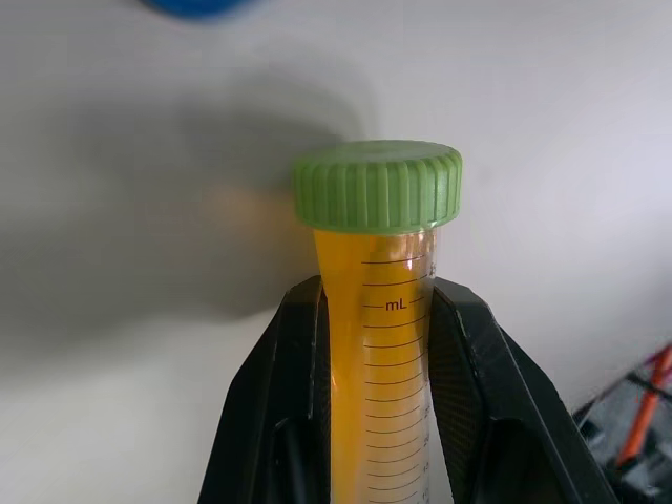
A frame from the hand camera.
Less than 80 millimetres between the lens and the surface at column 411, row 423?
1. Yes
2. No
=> 2
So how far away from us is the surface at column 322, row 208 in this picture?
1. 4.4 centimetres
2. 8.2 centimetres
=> 2
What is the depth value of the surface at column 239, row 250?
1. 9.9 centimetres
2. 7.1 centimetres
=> 1
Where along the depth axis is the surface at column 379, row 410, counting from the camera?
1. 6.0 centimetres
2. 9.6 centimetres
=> 2
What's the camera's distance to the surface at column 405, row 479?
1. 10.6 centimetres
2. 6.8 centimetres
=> 1
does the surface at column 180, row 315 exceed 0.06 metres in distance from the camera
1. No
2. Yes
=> 2
